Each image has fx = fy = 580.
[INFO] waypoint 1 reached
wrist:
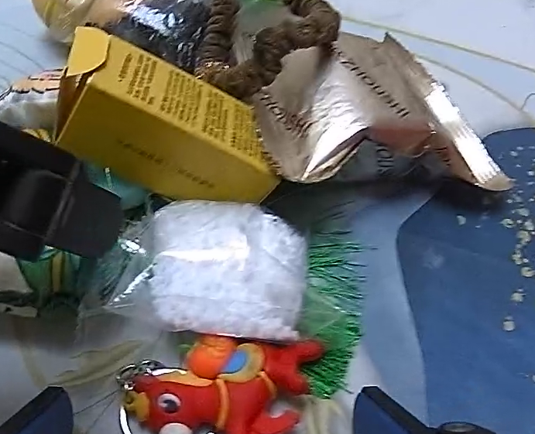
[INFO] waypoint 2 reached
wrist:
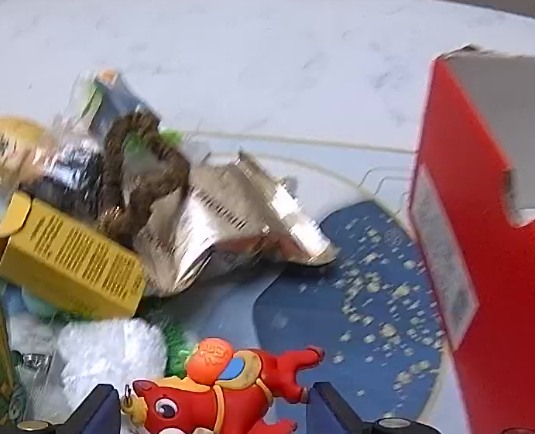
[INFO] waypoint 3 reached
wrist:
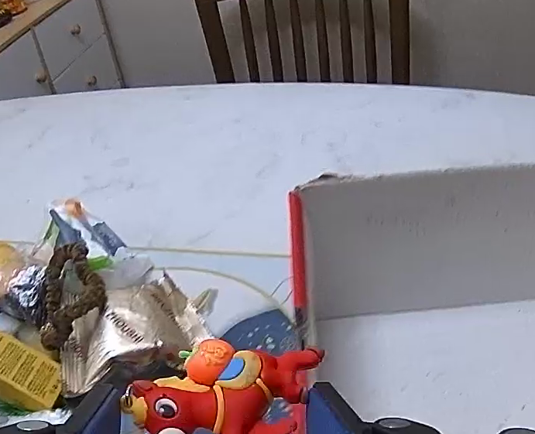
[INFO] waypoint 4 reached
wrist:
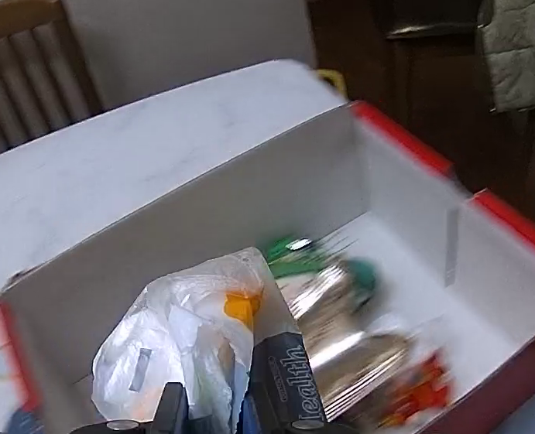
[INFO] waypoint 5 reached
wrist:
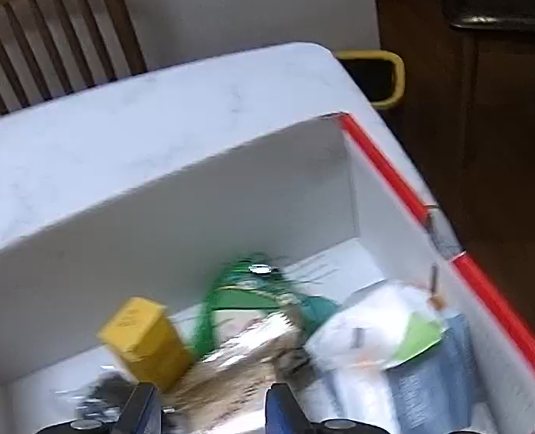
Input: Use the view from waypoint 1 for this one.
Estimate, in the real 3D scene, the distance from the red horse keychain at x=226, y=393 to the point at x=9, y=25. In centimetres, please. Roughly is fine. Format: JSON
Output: {"answer_cm": 26}
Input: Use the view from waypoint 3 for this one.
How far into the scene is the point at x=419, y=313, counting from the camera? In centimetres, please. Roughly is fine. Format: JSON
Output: {"answer_cm": 38}
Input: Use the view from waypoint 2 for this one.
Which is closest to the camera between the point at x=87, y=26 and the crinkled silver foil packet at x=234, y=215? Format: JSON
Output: {"answer": "crinkled silver foil packet at x=234, y=215"}
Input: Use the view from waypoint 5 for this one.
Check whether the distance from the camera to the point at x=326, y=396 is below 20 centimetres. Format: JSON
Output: {"answer": false}
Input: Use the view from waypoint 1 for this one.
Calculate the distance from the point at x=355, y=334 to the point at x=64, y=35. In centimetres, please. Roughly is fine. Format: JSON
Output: {"answer_cm": 19}
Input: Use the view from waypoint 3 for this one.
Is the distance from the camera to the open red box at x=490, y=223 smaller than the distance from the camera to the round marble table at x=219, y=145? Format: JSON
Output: {"answer": true}
